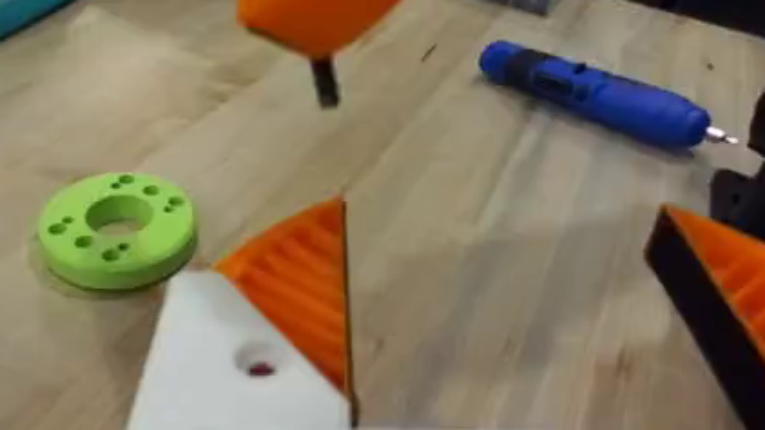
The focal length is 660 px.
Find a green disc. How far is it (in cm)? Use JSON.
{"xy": [116, 222], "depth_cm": 40.9}
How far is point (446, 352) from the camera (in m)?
0.37
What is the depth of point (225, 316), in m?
0.17
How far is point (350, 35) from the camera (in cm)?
12.4
